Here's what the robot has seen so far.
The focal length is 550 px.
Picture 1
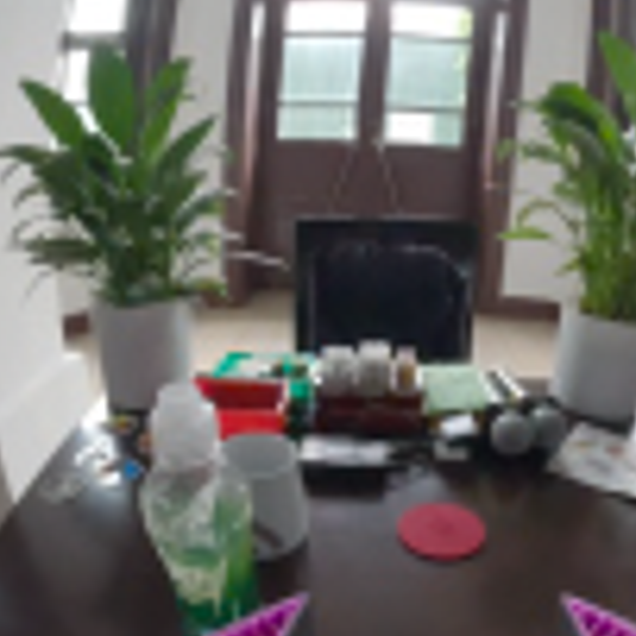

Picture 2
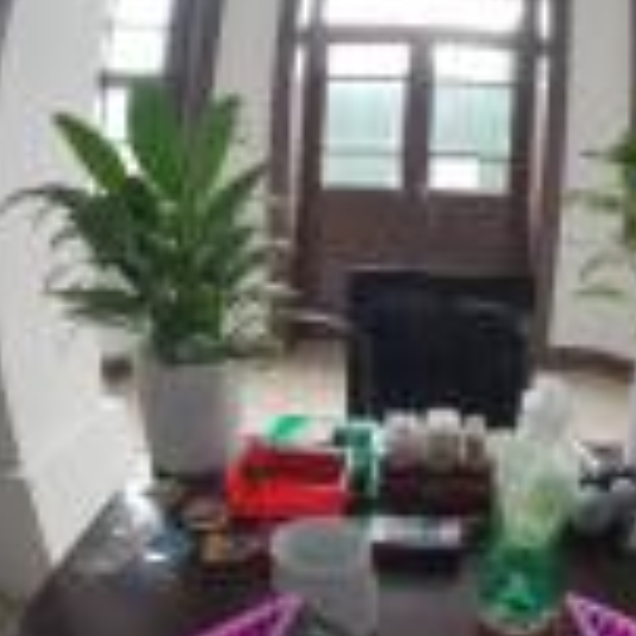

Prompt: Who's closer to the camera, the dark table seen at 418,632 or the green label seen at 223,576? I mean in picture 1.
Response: the green label

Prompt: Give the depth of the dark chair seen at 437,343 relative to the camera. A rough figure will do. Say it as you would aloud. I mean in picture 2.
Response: one hundred fourteen centimetres

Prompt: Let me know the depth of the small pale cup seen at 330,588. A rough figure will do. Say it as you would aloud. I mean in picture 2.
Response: forty centimetres

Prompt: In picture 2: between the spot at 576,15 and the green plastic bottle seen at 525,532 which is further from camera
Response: the spot at 576,15

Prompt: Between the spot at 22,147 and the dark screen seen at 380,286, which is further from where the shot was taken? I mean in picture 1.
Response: the dark screen seen at 380,286

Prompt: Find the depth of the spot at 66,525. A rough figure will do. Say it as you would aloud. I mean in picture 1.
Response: fifty-three centimetres

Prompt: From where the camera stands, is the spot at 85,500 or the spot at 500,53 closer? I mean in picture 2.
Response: the spot at 85,500

